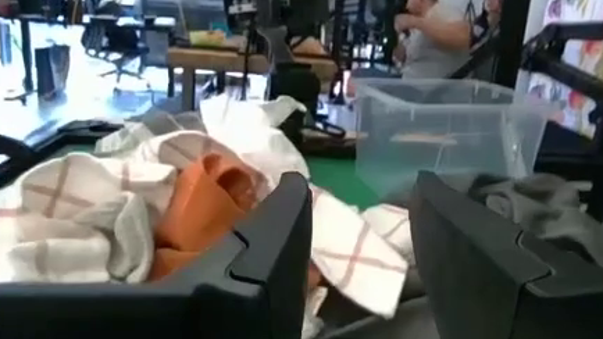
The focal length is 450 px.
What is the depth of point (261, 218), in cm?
7.9
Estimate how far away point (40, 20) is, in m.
3.741
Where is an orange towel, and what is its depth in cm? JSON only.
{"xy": [203, 204], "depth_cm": 35.6}
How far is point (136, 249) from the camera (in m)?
0.339
